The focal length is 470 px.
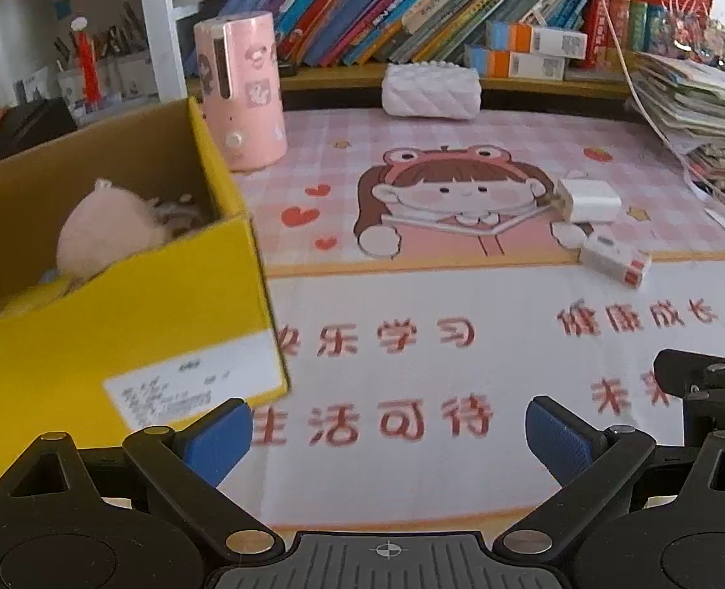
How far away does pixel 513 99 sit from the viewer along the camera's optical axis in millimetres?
615

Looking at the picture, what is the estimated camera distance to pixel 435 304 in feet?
1.019

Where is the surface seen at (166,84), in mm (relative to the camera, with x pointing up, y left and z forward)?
(299, 285, 592)

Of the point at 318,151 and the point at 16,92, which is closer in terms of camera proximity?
the point at 318,151

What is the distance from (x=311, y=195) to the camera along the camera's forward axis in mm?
429

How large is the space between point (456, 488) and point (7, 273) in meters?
0.387

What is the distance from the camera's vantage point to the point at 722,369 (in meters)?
0.132

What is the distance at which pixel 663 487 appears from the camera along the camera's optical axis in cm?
7.8

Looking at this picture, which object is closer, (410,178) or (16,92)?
(410,178)

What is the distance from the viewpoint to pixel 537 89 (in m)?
0.598

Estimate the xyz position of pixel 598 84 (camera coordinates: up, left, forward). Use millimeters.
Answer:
(320, -354, 603)

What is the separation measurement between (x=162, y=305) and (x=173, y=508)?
0.134m

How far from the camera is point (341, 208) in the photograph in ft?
1.341

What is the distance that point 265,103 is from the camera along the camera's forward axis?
0.443 meters

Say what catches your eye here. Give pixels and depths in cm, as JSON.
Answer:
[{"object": "open yellow cardboard box", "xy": [71, 333], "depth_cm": 17.3}, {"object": "fuzzy pink plush", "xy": [102, 228], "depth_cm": 25.1}]

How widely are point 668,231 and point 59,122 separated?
2.817 ft

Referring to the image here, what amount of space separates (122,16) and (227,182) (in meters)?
0.783

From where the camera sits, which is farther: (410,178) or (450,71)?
(450,71)
